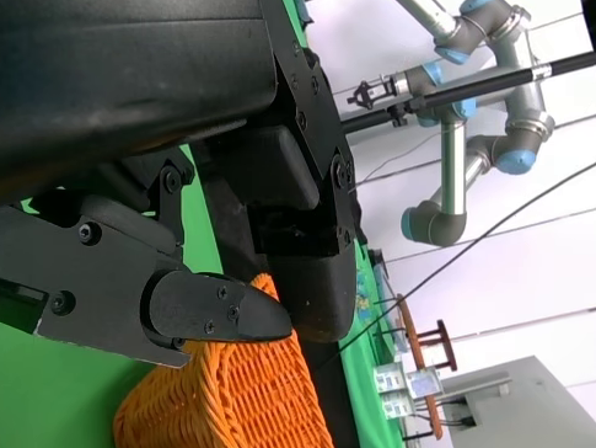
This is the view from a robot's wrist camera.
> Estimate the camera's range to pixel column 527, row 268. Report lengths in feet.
6.9
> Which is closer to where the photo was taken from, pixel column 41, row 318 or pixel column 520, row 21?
pixel column 41, row 318
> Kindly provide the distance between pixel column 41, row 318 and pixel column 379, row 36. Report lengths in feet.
6.9
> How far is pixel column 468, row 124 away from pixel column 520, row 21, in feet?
1.2
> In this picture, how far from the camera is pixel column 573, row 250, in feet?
6.7
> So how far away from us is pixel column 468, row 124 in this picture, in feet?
5.9
